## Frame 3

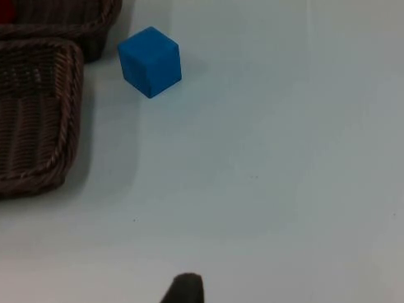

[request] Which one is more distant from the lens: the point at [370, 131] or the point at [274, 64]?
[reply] The point at [274, 64]
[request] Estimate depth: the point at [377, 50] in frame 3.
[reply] Around 0.618 m
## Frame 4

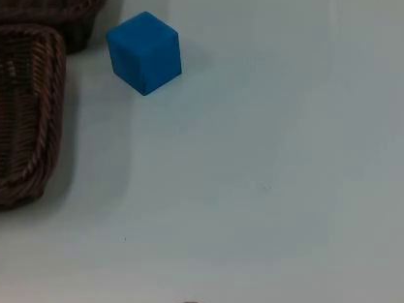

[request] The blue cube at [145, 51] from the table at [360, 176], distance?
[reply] Around 0.222 m
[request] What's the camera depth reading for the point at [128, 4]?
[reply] Around 0.682 m
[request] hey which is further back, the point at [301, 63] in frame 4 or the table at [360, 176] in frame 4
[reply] The point at [301, 63] in frame 4
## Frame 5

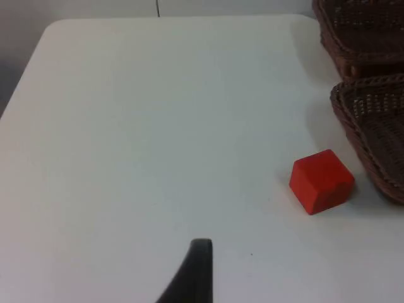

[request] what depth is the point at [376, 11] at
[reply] Around 0.662 m
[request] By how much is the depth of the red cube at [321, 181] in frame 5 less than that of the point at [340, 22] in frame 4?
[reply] 0.215 m
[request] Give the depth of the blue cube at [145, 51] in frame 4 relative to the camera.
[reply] Around 0.544 m
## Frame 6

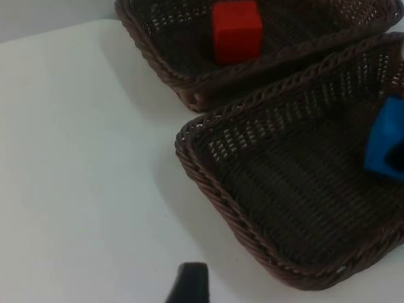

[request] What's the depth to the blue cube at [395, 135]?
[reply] Around 0.464 m
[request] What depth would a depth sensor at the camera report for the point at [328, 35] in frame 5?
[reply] Around 0.574 m
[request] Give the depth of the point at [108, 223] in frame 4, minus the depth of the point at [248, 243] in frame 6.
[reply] 0.075 m
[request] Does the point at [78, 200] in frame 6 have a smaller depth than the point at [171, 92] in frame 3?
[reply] Yes
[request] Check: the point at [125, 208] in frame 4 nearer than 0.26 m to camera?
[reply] No
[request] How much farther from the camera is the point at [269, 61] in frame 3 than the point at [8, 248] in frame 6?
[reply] 0.142 m
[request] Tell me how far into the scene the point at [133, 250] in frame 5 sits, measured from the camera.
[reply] Around 0.435 m
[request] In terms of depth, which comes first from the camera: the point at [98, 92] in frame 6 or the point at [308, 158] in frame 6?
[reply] The point at [308, 158] in frame 6
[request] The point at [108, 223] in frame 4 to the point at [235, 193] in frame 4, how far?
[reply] Around 0.105 m
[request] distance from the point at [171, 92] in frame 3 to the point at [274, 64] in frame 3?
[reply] Around 0.131 m
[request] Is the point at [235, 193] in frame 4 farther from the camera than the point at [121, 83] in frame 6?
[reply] No
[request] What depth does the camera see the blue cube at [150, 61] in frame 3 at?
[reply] Around 0.542 m
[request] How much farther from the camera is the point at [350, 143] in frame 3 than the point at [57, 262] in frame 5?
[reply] 0.089 m
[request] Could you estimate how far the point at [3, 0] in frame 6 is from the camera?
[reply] Around 0.627 m
